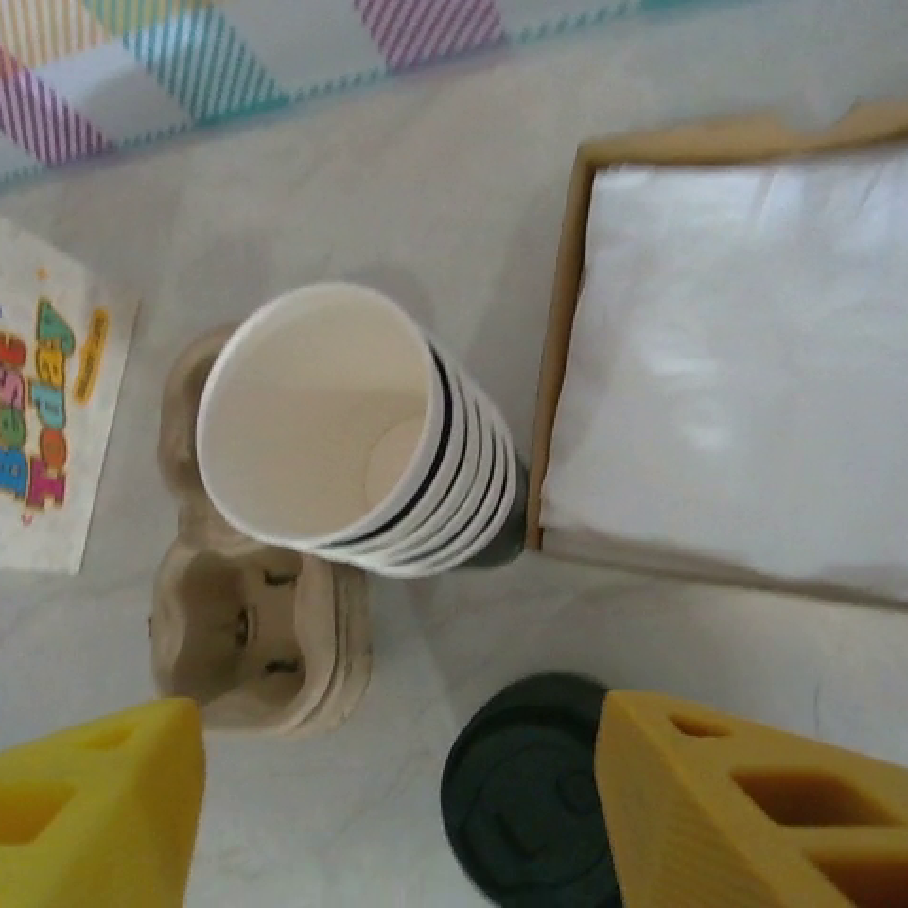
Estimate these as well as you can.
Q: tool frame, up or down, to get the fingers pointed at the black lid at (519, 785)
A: down
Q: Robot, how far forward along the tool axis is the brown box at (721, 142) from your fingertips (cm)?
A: roughly 31.8 cm
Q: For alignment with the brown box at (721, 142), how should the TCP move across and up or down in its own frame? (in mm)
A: 158 mm right, 51 mm up
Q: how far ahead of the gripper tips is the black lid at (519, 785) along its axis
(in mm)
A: roughly 137 mm
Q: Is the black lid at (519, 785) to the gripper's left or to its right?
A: right
